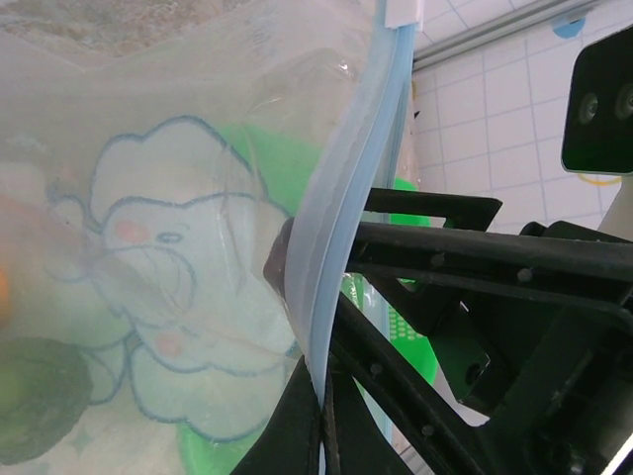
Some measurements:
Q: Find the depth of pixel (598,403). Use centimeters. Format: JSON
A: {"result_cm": 7.1}
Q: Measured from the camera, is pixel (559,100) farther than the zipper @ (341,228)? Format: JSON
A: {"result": true}
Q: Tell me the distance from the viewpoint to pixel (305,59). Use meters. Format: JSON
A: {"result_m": 0.426}
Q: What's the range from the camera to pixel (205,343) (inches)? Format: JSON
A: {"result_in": 12.3}
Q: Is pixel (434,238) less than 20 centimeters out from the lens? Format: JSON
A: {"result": true}
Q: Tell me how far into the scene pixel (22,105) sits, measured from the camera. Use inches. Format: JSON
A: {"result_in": 10.3}
